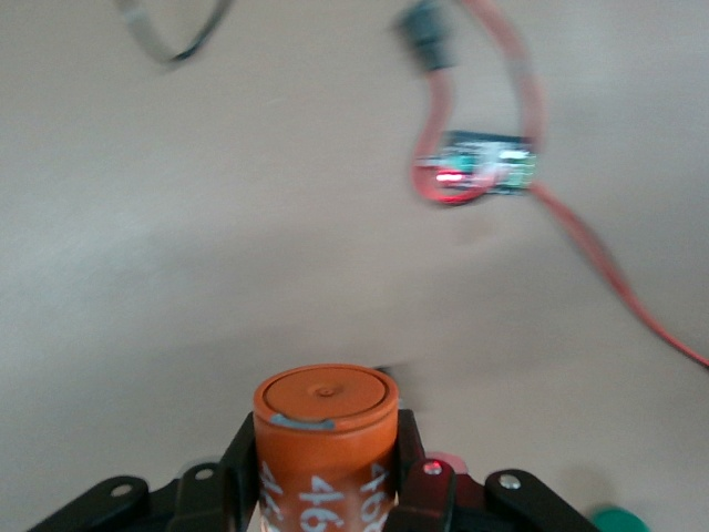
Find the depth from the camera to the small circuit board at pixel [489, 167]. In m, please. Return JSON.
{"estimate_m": 0.255}
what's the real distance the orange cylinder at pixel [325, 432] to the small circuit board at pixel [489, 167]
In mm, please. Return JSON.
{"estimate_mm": 196}
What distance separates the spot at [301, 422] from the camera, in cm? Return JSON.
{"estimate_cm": 11.5}
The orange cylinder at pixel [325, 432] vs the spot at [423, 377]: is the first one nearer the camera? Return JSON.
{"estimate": true}
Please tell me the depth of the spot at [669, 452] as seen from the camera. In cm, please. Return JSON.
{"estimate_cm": 30.9}
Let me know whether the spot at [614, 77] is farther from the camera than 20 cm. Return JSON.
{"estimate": true}
